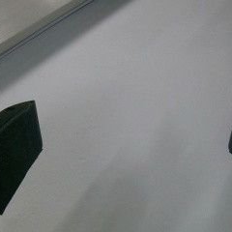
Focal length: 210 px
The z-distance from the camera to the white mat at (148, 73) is 7.7 inches.
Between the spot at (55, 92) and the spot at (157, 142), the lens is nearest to the spot at (157, 142).
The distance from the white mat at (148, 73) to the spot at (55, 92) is 3.4 inches.
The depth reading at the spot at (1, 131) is 2.9 inches.
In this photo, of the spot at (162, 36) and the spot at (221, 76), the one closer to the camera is the spot at (221, 76).
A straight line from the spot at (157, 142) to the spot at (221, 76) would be 3.7 inches long.
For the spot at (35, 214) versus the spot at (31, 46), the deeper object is the spot at (31, 46).
